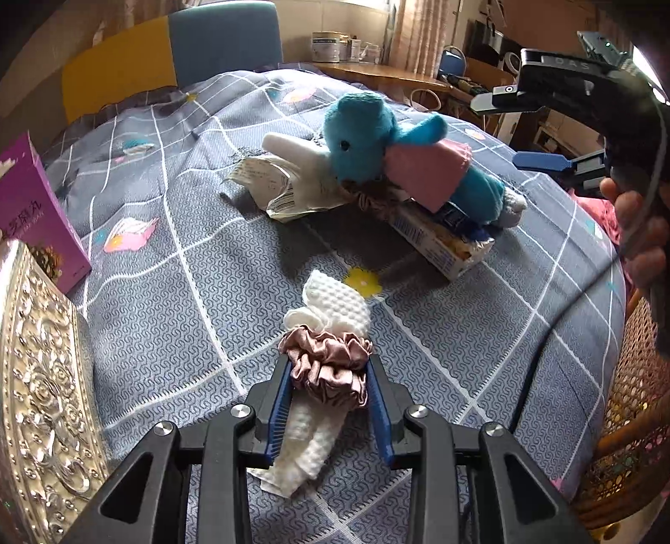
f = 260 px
How far would I have to move to get from the surface at (204, 319) to the surface at (298, 415) in a straight line? Measure in mm. Roughly is fine. Answer in JSON.
Answer: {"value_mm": 87}
I'd like the distance from the camera to the cardboard box at (444, 242). Measure in mm. Roughly is fine. Answer in JSON.
Answer: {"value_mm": 175}
Of the two, the surface at (246, 411) and the wooden desk at (376, 73), which one is farther back? Answer in JSON.
Answer: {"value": "wooden desk at (376, 73)"}
Checking: how far is the dusty-pink satin scrunchie at (328, 369) from my camera right now? Measure in mm. Roughly is fine. Answer in JSON.
Answer: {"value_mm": 104}
How much further from the camera does the crumpled receipt at (270, 183) appear to be than the surface at (184, 323)? Measure in mm. Roughly is fine. Answer in JSON.
Answer: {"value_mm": 58}
Is the white waffle cloth at (334, 310) at less than 60 millimetres from the camera? Answer in JSON.
Answer: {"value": false}
distance from camera to the surface at (298, 415)? Measure in mm. Roughly is fine. Answer in JSON.
Answer: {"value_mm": 102}
Which is at a greater distance from the camera, the blue plush bear at (376, 141) or the surface at (204, 319)? Answer in JSON.
Answer: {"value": "blue plush bear at (376, 141)"}
